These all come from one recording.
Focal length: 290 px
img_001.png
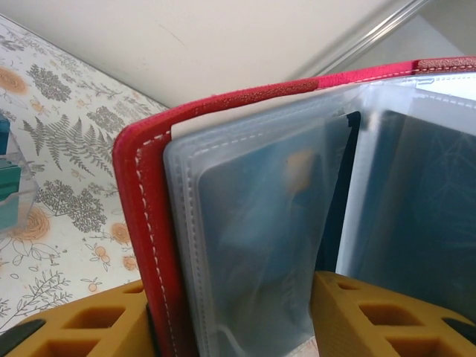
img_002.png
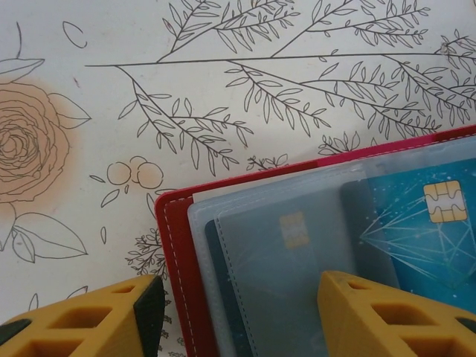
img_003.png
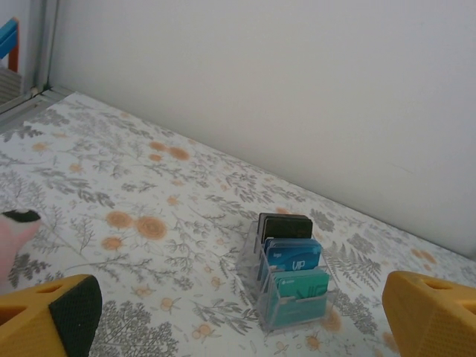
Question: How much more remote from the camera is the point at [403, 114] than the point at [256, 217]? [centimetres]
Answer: 13.4

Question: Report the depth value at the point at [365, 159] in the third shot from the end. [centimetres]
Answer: 9.4

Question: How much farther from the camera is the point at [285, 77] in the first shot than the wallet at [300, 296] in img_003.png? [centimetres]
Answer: 53.1

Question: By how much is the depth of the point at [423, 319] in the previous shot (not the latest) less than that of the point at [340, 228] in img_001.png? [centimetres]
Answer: 3.7

